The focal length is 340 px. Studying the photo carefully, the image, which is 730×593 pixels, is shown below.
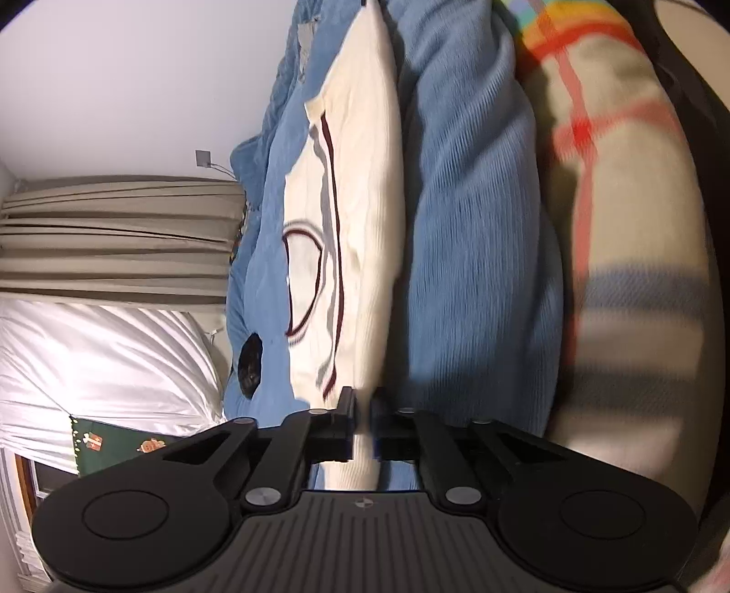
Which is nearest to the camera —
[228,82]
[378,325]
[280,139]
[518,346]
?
[518,346]

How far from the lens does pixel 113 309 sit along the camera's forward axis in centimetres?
166.5

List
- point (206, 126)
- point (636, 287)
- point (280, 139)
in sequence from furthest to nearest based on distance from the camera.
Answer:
1. point (206, 126)
2. point (280, 139)
3. point (636, 287)

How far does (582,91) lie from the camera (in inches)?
4.69

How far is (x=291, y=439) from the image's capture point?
0.293 ft

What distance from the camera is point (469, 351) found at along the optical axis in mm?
131

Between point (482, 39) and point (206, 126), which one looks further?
point (206, 126)

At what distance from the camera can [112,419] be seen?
1.588 m

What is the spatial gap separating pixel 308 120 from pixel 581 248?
1.473ft

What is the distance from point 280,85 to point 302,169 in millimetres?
965

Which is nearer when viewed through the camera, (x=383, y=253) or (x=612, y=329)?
(x=612, y=329)

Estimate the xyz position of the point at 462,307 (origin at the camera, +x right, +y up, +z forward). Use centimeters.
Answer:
(3.9, 0.4, 13.7)

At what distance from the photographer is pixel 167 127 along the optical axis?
4.548 feet

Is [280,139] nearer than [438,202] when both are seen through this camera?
No

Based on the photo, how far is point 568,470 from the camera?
6.1 cm

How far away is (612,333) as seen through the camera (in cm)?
10.4

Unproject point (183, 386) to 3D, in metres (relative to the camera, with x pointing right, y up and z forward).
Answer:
(-1.077, -0.403, 1.764)

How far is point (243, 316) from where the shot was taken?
5.260 feet

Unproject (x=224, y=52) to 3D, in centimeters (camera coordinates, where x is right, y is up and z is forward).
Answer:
(-58.5, 109.5, 98.7)

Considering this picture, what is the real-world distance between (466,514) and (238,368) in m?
1.548

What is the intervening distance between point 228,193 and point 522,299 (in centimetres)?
222.7

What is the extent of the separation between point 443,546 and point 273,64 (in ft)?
5.179

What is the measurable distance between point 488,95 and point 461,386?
0.140m
